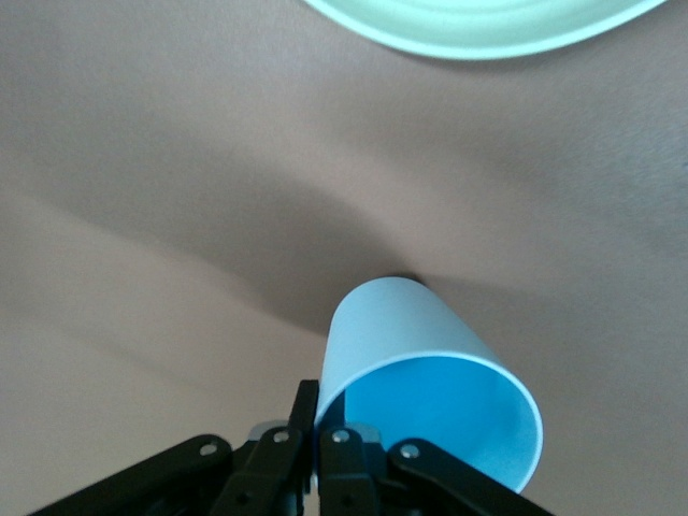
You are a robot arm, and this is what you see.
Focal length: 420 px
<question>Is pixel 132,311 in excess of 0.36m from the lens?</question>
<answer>no</answer>
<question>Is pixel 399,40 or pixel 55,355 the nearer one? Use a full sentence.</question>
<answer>Pixel 399,40 and pixel 55,355 differ in depth, and the closer of them is pixel 399,40.</answer>
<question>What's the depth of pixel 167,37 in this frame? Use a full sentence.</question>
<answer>The estimated depth of pixel 167,37 from the camera is 0.171m.</answer>
